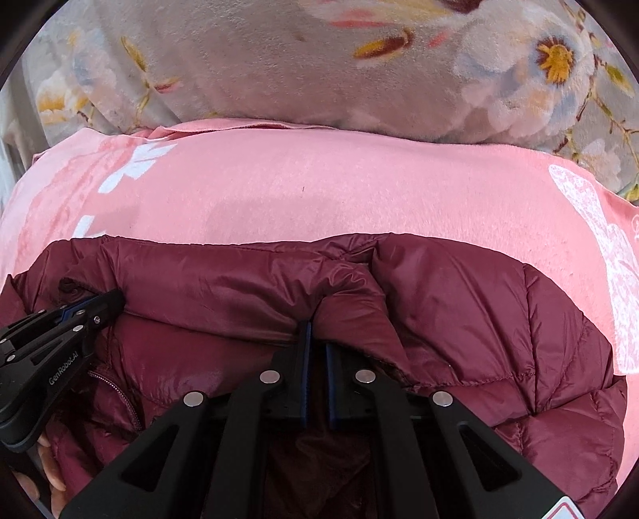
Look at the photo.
In the actual world, the point at (372, 217) is how far from the point at (435, 201)? A rough figure will do. Don't use digits.

Five centimetres

Depth of the point at (321, 64) from the viewer? A rough figure will do. Don't use digits.

Seventeen centimetres

Identify whichever of the point at (435, 201) and the point at (154, 390) lies farther from the camera.

The point at (435, 201)

Which object, the point at (135, 274) or the point at (448, 298), has more distance to the camera?

The point at (135, 274)

The point at (231, 141) further away than the point at (372, 217)? Reply YES or NO.

YES

